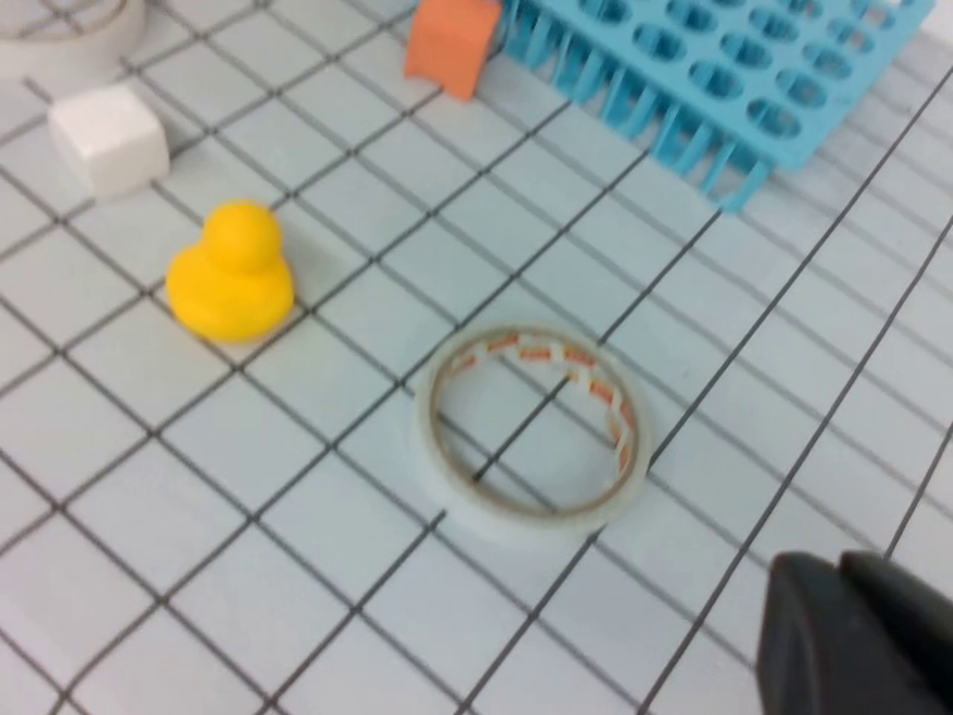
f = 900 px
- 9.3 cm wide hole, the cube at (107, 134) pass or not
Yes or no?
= yes
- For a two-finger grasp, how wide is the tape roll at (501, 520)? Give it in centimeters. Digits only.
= 9.3
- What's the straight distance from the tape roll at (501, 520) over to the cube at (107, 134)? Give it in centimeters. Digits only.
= 21.3
